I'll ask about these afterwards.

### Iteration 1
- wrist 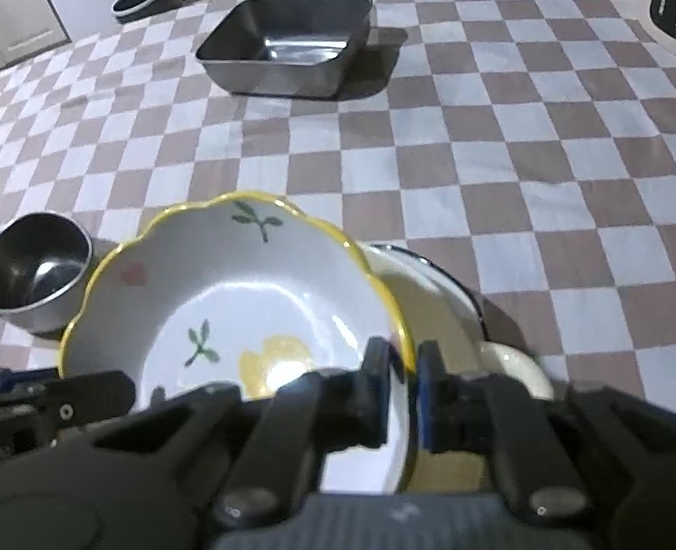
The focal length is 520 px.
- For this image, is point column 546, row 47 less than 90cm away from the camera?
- yes

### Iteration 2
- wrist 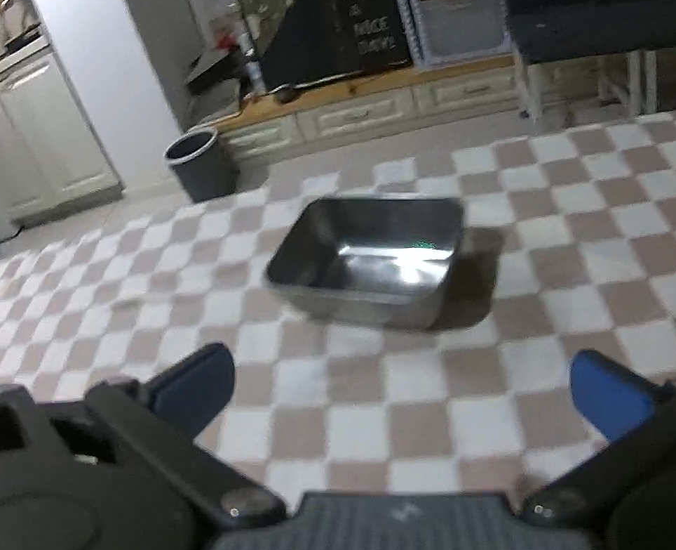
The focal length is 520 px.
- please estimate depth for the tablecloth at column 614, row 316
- 31cm

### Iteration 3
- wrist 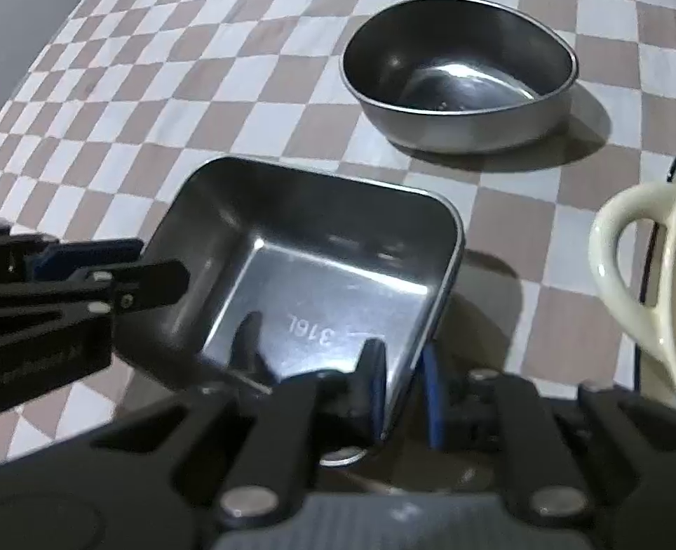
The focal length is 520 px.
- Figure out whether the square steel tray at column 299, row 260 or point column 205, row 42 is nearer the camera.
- the square steel tray at column 299, row 260
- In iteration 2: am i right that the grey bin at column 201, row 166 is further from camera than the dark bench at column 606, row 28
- yes

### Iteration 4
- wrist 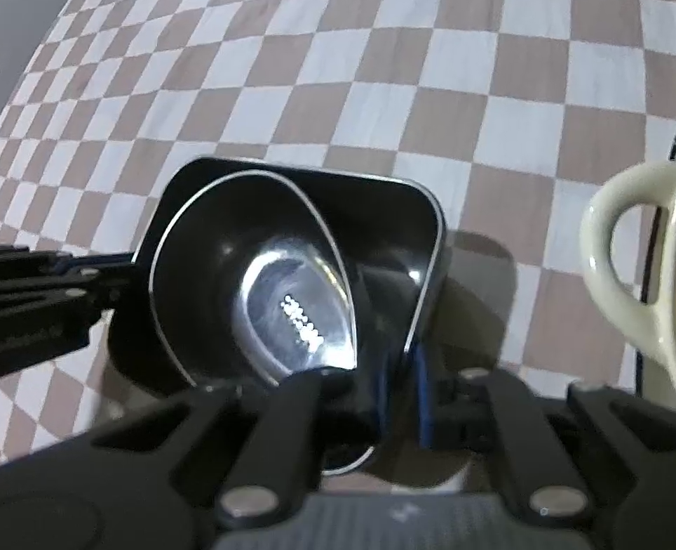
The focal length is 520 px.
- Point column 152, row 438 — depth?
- 8cm
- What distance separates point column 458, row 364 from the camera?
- 21cm
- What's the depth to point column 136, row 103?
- 36cm

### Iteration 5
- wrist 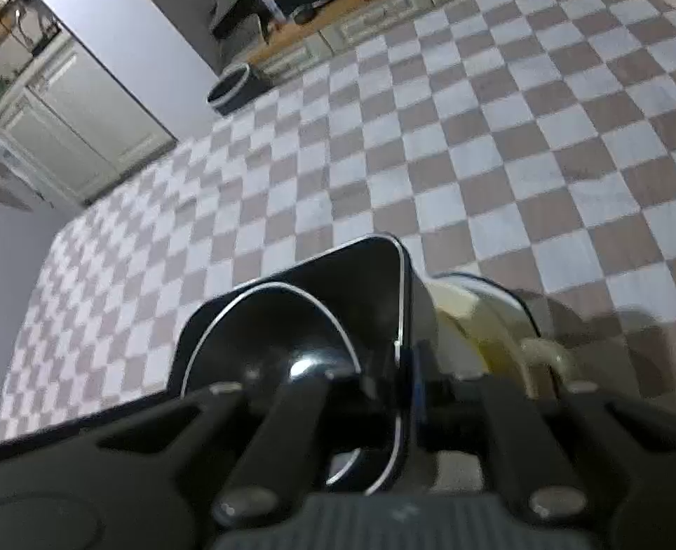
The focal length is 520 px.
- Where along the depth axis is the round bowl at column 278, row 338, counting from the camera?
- 23cm
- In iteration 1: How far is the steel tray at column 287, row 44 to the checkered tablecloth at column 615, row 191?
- 31cm
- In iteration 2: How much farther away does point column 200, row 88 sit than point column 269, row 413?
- 182cm
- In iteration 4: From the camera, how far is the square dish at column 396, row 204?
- 19cm
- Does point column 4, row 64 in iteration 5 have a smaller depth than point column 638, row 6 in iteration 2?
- no
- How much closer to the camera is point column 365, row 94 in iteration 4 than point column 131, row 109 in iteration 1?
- 18cm
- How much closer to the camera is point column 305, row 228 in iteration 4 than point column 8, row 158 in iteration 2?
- 205cm
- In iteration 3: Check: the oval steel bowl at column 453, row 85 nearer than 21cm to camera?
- no
